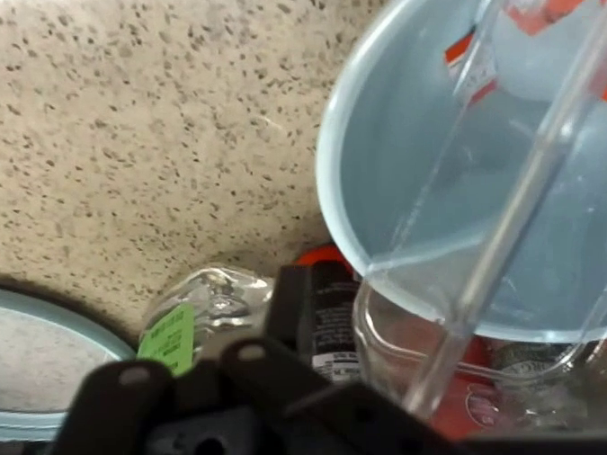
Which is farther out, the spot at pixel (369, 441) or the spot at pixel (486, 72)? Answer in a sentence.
Of the spot at pixel (369, 441) and the spot at pixel (486, 72), the one with the larger depth is the spot at pixel (486, 72).
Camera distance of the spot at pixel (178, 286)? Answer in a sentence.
The photo places the spot at pixel (178, 286) at a depth of 14.4 inches.
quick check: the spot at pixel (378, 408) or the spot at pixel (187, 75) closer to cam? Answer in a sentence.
Depth-wise, of the spot at pixel (378, 408) and the spot at pixel (187, 75), the nearer is the spot at pixel (378, 408).
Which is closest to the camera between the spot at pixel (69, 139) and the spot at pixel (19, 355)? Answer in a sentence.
Comparing the spot at pixel (69, 139) and the spot at pixel (19, 355), the smaller distance from the camera belongs to the spot at pixel (69, 139).
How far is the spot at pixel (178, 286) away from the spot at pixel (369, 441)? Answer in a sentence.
As the crow flies, the spot at pixel (178, 286) to the spot at pixel (369, 441) is 11.4 inches.
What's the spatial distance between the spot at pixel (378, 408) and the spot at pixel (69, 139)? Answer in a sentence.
A string stretched from the spot at pixel (378, 408) to the spot at pixel (69, 139) would measure 9.5 inches.
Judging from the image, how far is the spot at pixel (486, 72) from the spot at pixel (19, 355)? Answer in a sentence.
Between the spot at pixel (486, 72) and the spot at pixel (19, 355), the distance is 13.5 inches.
